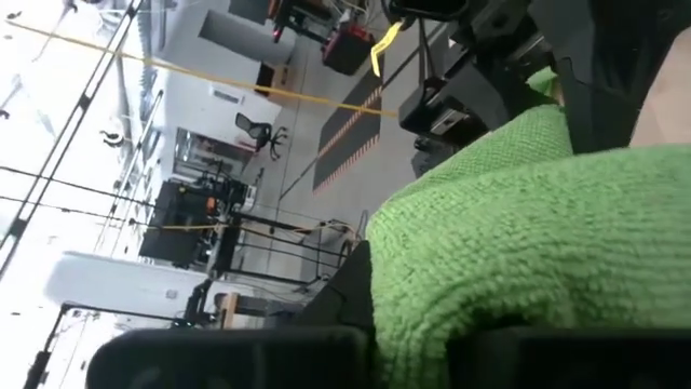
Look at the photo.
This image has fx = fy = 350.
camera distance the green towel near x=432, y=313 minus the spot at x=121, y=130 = -454 centimetres
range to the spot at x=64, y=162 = 398 centimetres
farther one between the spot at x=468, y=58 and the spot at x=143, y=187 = the spot at x=143, y=187
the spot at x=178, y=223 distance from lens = 263 centimetres
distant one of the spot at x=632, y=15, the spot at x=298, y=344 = the spot at x=632, y=15
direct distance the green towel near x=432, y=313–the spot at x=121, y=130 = 554 centimetres
